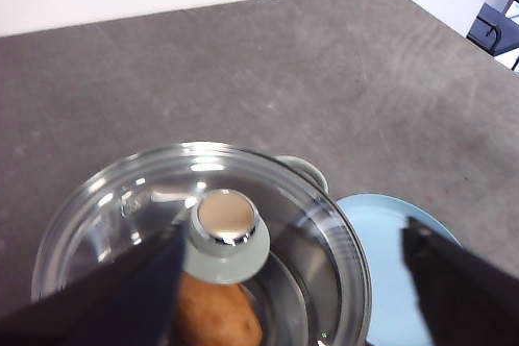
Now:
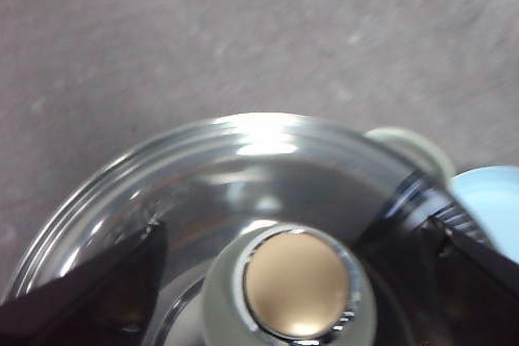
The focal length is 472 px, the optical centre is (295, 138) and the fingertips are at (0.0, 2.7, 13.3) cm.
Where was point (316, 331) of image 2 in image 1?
[237, 236]
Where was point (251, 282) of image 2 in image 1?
[203, 216]
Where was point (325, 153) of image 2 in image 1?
[249, 170]
